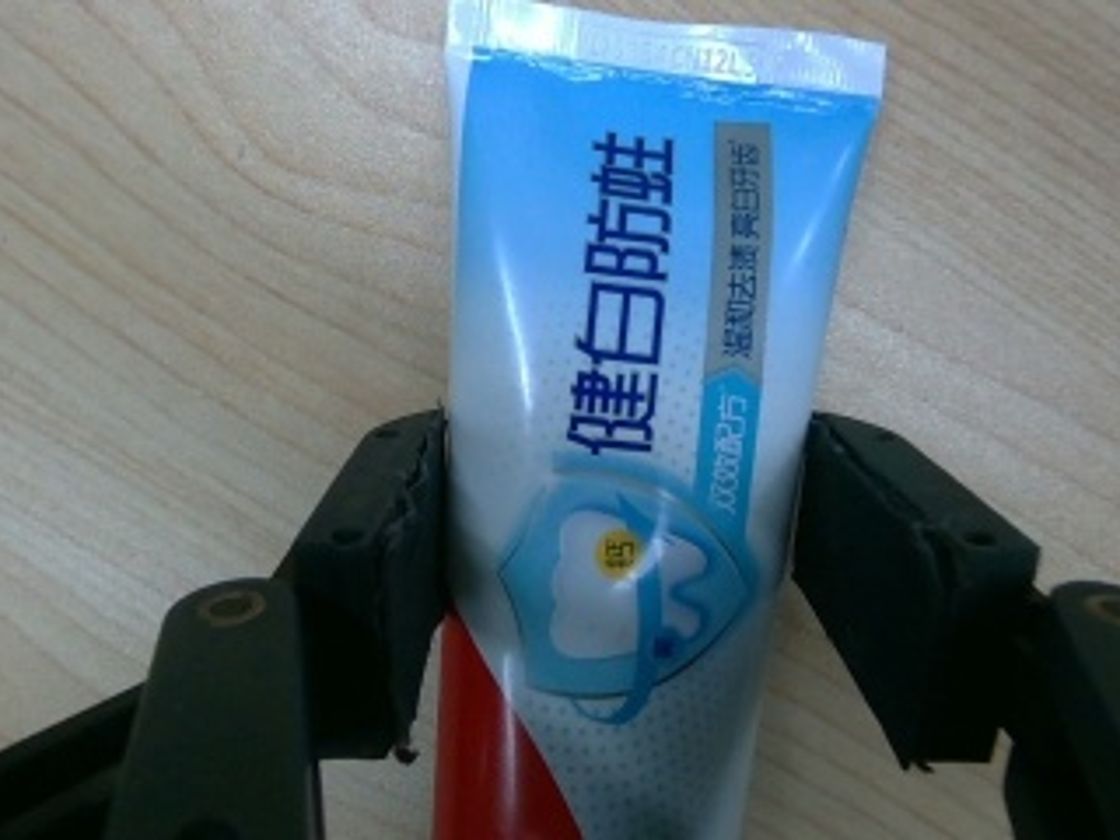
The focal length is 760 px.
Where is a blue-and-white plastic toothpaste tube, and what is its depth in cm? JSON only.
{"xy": [659, 141], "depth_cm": 9.8}
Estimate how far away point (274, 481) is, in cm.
11.5
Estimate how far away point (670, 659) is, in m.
0.090
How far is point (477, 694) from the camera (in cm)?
8.0
